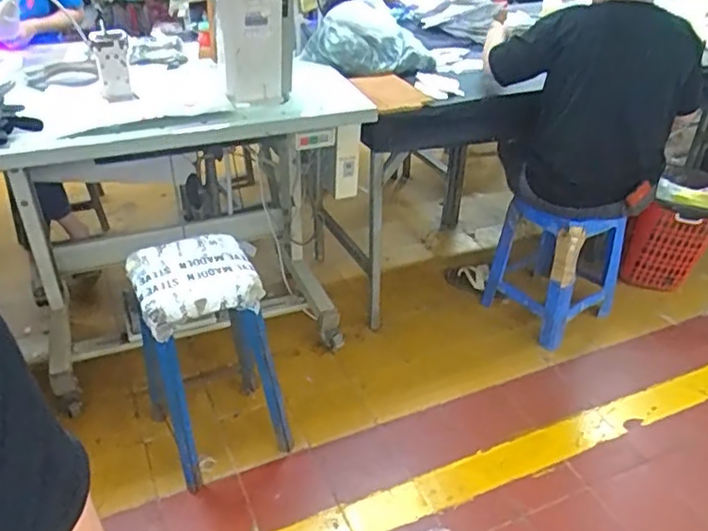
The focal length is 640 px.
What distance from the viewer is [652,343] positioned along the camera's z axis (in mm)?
2043

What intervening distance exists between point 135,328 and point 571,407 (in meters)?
1.264

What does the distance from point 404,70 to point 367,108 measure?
0.988ft

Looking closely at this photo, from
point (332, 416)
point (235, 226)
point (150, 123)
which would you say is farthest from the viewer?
point (235, 226)

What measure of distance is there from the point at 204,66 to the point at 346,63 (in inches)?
16.85

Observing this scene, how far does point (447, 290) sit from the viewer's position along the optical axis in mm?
2233

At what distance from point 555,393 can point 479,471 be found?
41.1 centimetres

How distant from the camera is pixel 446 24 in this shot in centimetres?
221.8

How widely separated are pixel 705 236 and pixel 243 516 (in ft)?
5.464

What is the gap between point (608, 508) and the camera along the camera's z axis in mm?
1562

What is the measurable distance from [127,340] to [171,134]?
616 mm

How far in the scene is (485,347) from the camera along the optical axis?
1971 millimetres

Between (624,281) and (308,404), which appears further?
(624,281)

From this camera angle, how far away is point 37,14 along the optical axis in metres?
2.036

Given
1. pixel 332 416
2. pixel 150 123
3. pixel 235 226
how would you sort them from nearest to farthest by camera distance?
pixel 150 123 → pixel 332 416 → pixel 235 226

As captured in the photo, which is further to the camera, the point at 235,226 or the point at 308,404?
the point at 235,226

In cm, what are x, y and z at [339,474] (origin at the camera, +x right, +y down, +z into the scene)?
(-3.7, 52.8, 162.1)

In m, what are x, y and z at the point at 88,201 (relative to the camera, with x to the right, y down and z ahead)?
(-1.008, -0.241, 2.424)

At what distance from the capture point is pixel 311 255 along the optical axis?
7.575ft

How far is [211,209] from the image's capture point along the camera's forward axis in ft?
7.352

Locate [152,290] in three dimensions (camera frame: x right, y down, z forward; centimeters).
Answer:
(-42.0, 5.2, 133.7)

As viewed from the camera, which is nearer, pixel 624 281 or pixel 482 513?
pixel 482 513

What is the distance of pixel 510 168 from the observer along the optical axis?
1887 mm
